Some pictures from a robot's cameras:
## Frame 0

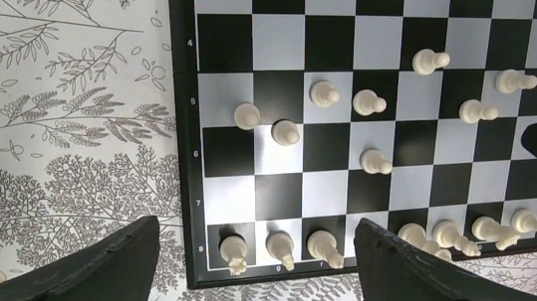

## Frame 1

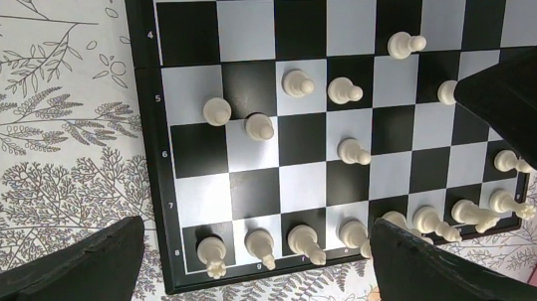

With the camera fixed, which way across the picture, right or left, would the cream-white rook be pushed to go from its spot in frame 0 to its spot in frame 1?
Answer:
left
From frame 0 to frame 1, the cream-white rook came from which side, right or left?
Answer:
right
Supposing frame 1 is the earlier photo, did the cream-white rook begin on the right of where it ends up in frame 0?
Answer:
no
